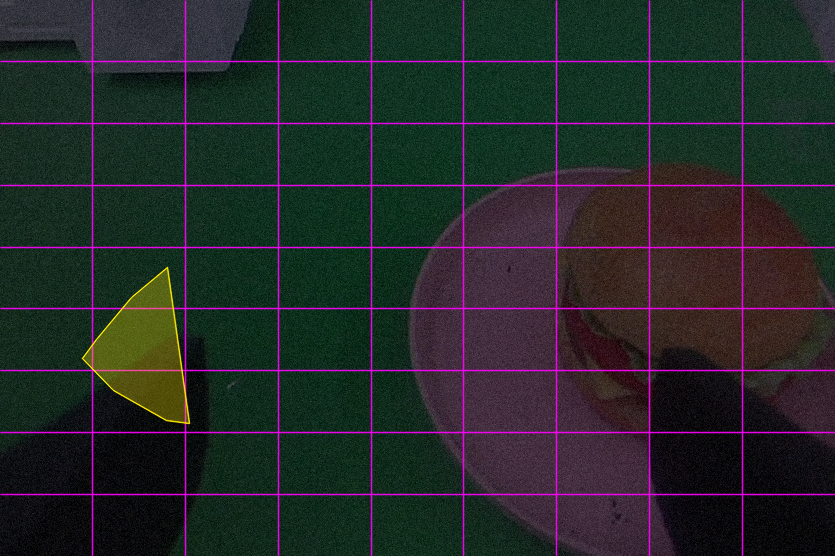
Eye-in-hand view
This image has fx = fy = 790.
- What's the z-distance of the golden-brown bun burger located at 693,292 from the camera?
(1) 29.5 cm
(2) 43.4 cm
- (1) 29.5 cm
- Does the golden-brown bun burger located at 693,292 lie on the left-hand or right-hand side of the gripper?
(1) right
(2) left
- (1) right
